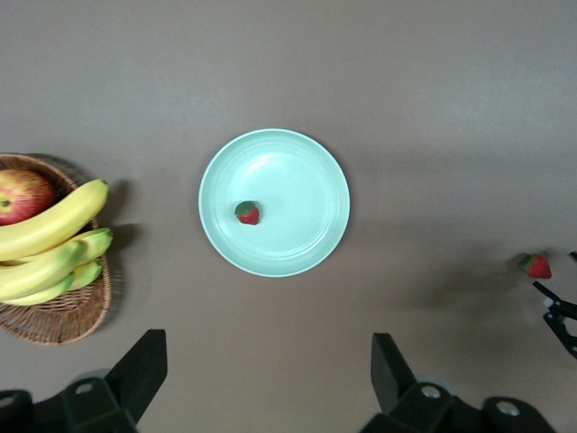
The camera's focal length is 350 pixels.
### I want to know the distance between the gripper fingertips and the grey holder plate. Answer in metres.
No grey holder plate in this image.

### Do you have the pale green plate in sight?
Yes.

